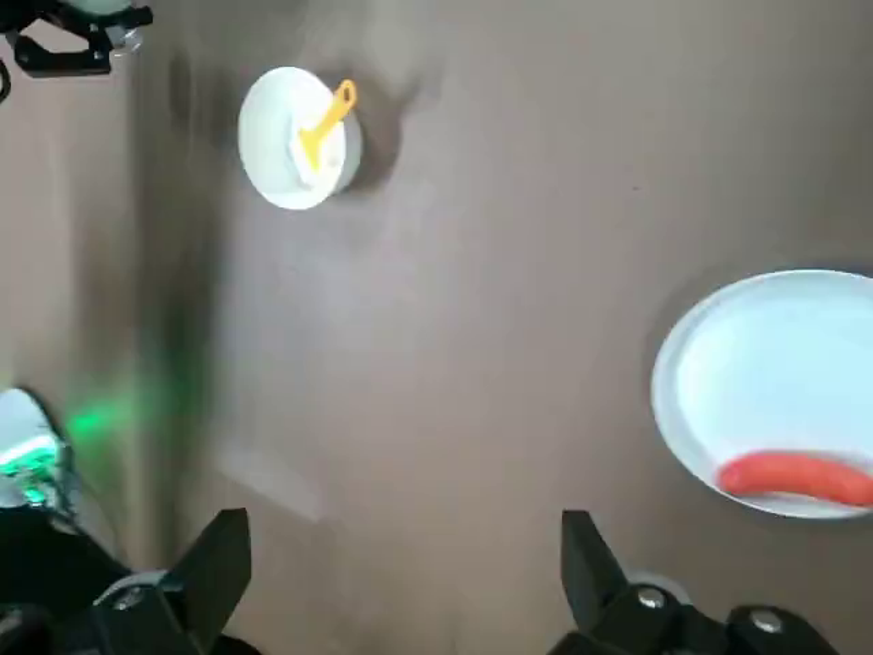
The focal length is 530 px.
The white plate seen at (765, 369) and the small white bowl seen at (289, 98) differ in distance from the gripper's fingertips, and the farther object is the small white bowl.
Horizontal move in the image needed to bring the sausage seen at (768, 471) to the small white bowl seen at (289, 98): left.
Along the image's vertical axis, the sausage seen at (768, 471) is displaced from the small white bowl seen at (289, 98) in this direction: down.
